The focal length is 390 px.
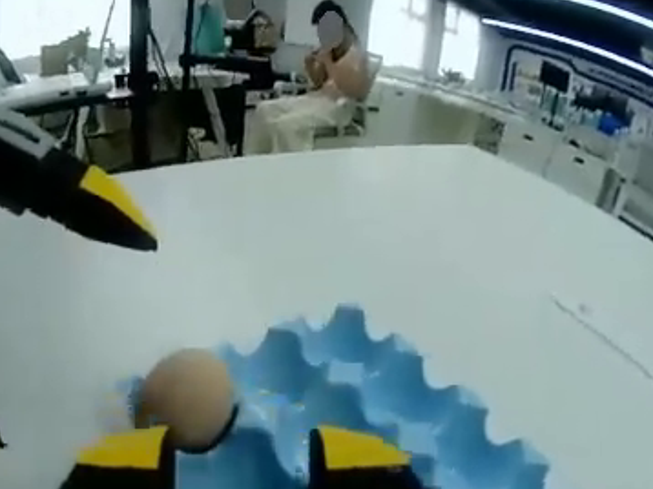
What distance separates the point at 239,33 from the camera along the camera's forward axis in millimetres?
2488

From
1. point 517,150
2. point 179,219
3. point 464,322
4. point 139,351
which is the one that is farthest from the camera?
point 517,150

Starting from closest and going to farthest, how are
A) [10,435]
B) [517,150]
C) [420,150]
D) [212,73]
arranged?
1. [10,435]
2. [420,150]
3. [212,73]
4. [517,150]

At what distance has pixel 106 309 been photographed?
22.5 centimetres

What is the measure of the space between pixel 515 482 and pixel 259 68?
241.0 centimetres

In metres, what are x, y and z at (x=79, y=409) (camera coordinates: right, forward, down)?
(-0.123, 0.154, 0.087)

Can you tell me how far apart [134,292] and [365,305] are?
17.2 cm

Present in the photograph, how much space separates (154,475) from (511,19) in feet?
23.879

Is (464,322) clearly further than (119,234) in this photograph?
Yes

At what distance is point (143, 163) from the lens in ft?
2.098

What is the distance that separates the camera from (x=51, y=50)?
77.60 inches

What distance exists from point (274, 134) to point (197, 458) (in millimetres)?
2011

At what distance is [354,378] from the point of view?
0.171m

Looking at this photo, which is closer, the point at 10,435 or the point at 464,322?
the point at 10,435

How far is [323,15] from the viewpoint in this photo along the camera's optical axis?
1959 millimetres

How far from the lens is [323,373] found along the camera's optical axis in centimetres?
17.5

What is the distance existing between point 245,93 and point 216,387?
2323mm

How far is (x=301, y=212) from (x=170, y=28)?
439.6cm

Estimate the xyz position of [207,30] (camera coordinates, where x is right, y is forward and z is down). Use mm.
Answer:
(-472, 1425, -943)

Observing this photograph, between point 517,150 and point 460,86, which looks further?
point 460,86

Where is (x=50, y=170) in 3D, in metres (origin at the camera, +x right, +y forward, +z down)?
(-0.118, 0.133, -0.034)

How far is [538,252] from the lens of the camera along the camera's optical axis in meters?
0.449

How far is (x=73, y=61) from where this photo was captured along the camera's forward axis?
2.098 m
